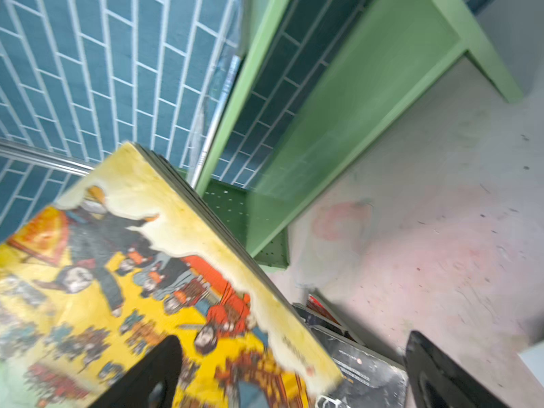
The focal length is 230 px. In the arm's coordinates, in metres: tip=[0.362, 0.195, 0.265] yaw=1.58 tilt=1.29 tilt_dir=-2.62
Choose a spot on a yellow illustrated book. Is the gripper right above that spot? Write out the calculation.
Yellow illustrated book: at (98, 283)
Going straight down, the gripper lands at: (532, 351)
Gap right in the picture ≈ -0.088 m
Gap up in the picture ≈ 0.030 m
Picture right, in the arm's axes = (cos(yaw), sin(yaw)) = (cos(1.58), sin(1.58)) = (-0.009, 1.000)
Picture up, in the arm's axes = (-sin(yaw), cos(yaw)) = (-1.000, -0.009)
Move = gap right · picture right + gap up · picture up = -0.088 · (-0.009, 1.000) + 0.030 · (-1.000, -0.009) = (-0.029, -0.088) m
Target = tip + move = (0.362, 0.195) + (-0.029, -0.088) = (0.333, 0.107) m
Length of the move = √((-0.029)² + (-0.088)²) = 0.093 m
Lined up (within 0.02 m)? 0.093 ≥ 0.02, so no
